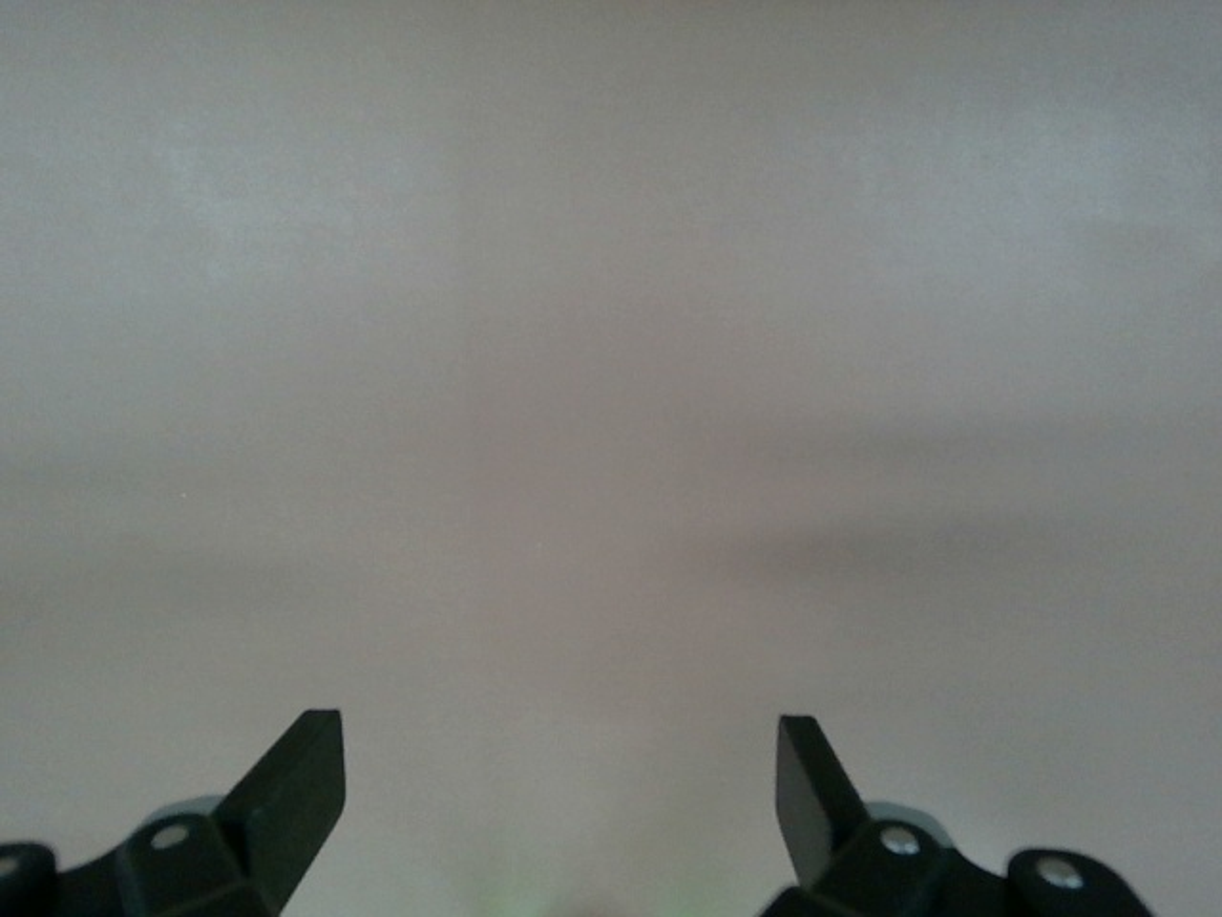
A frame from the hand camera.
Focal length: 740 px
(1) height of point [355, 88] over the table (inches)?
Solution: 0.0
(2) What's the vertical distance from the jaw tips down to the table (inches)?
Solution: 16.4
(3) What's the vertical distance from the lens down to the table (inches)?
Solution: 22.1
